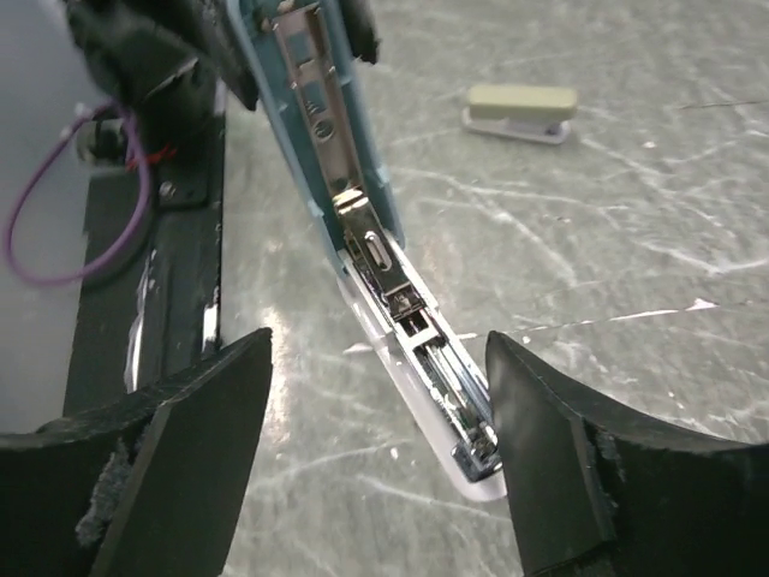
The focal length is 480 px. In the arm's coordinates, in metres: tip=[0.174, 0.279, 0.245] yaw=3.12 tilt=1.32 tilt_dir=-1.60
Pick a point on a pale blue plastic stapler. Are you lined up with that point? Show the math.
Pale blue plastic stapler: at (343, 192)
Where the gripper would land if lowered straight down: (384, 444)
Gap right in the picture ≈ -0.012 m
Gap up in the picture ≈ 0.054 m
Picture right, in the arm's axes = (cos(yaw), sin(yaw)) = (cos(3.12), sin(3.12)) = (-1.000, 0.022)
Picture up, in the arm's axes = (-sin(yaw), cos(yaw)) = (-0.022, -1.000)
Move = gap right × picture right + gap up × picture up = -0.012 × (-1.000, 0.022) + 0.054 × (-0.022, -1.000) = (0.011, -0.054) m
Target = tip + move = (0.174, 0.279) + (0.011, -0.054) = (0.185, 0.225) m
Distance to move = √(0.011² + (-0.054)²) = 0.055 m
Lined up (within 0.02 m)? 0.055 ≥ 0.02, so no
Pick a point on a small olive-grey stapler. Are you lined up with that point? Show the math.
Small olive-grey stapler: at (519, 111)
Where the gripper would land if lowered straight down: (384, 444)
Gap right in the picture ≈ 0.126 m
Gap up in the picture ≈ 0.299 m
Picture right, in the arm's axes = (cos(yaw), sin(yaw)) = (cos(3.12), sin(3.12)) = (-1.000, 0.022)
Picture up, in the arm's axes = (-sin(yaw), cos(yaw)) = (-0.022, -1.000)
Move = gap right × picture right + gap up × picture up = 0.126 × (-1.000, 0.022) + 0.299 × (-0.022, -1.000) = (-0.133, -0.296) m
Target = tip + move = (0.174, 0.279) + (-0.133, -0.296) = (0.041, -0.017) m
Distance to move = √((-0.133)² + (-0.296)²) = 0.325 m
Lined up (within 0.02 m)? 0.325 ≥ 0.02, so no
